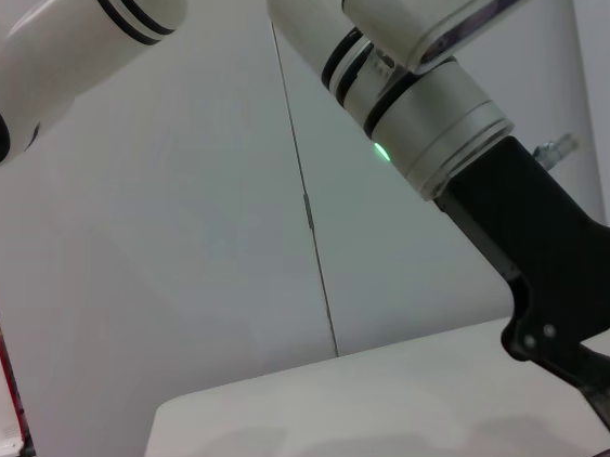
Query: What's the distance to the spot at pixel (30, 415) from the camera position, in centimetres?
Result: 80.5 centimetres
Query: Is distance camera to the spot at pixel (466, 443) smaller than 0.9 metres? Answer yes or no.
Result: yes
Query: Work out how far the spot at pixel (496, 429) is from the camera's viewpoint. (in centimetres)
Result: 55.6 centimetres
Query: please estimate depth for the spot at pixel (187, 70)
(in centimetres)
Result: 76.2 centimetres
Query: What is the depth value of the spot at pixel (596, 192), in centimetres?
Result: 82.6 centimetres
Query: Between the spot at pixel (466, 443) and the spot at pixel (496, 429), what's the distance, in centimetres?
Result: 3.3 centimetres
